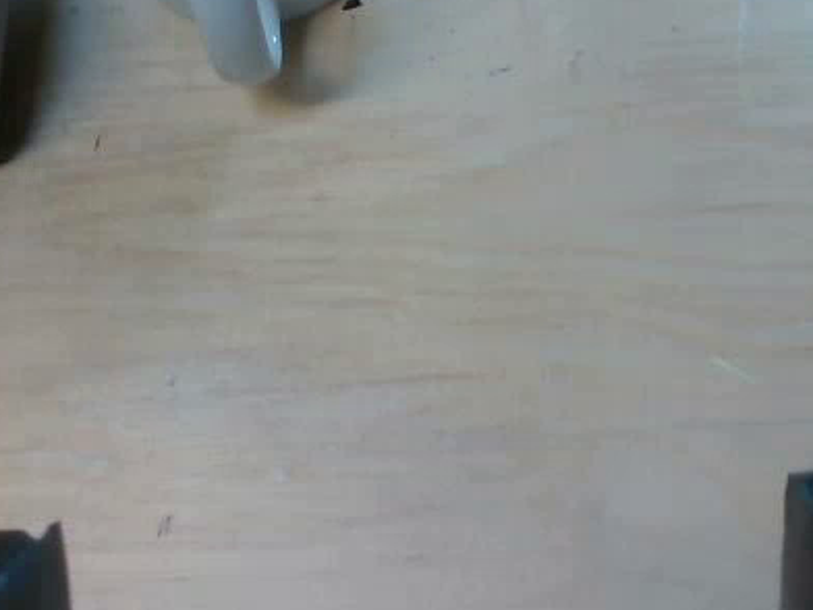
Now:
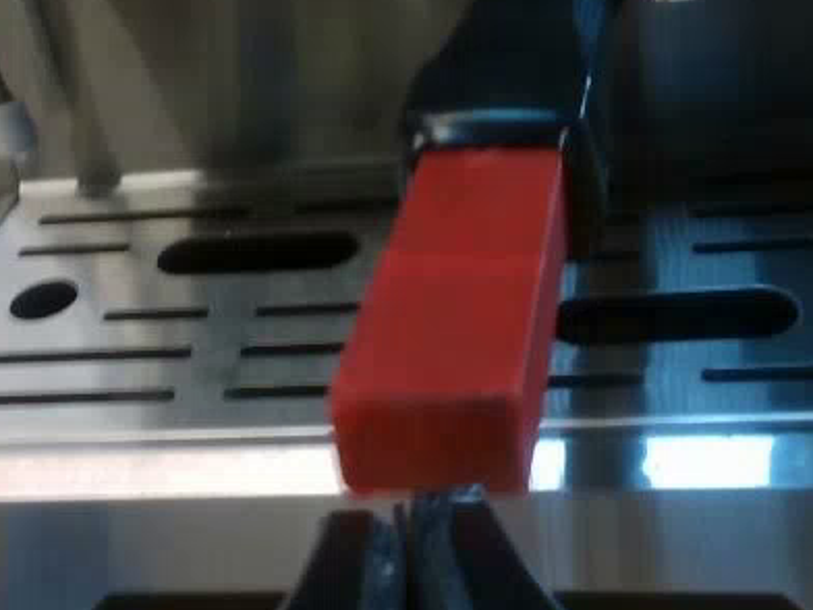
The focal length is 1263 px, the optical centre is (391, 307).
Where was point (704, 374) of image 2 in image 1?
out of view
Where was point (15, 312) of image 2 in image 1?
out of view
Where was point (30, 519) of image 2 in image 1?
out of view
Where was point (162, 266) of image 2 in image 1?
out of view
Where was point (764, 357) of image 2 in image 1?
out of view
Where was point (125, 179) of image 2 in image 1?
out of view
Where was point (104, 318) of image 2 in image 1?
out of view
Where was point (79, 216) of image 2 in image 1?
out of view
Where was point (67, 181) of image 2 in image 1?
out of view
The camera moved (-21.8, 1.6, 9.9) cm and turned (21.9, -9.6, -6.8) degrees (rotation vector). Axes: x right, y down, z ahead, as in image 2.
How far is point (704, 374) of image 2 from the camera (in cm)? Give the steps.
In image 1: out of view, so can't triangulate
Estimated depth ≈ 27.6 cm
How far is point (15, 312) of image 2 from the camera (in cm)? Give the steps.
In image 1: out of view, so can't triangulate
Estimated depth ≈ 34.5 cm
